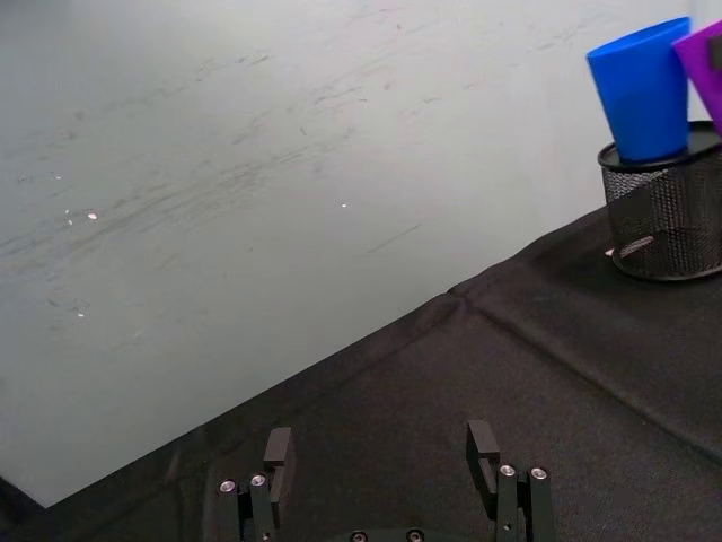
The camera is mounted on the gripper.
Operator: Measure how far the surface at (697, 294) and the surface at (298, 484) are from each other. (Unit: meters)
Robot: about 0.317 meters
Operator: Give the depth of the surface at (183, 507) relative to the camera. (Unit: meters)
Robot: about 0.325 meters
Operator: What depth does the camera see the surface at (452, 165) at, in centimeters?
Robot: about 74.5 centimeters
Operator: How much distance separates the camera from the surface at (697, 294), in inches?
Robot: about 12.6 inches
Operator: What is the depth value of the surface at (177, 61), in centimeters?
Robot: about 56.7 centimeters
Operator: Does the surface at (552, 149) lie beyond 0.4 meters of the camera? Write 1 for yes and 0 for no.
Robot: 1
